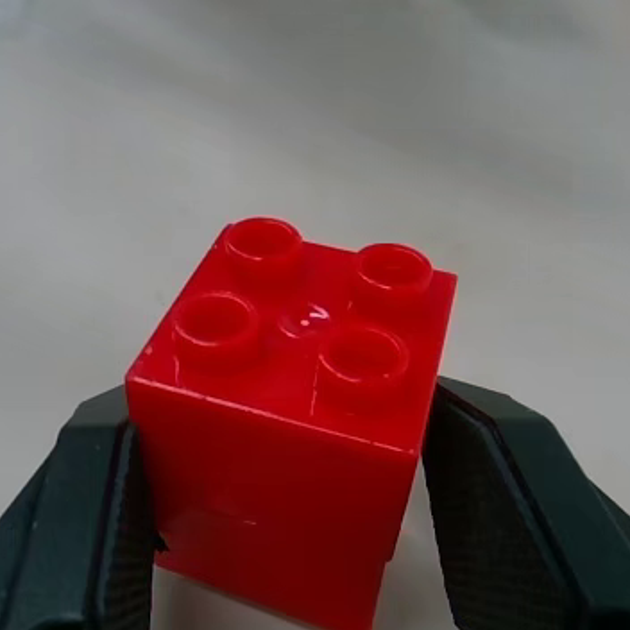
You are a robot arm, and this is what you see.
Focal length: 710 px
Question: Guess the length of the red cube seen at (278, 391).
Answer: about 5.0 cm

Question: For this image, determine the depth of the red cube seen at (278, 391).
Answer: about 7.8 cm

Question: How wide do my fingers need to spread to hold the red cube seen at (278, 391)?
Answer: about 3.3 cm

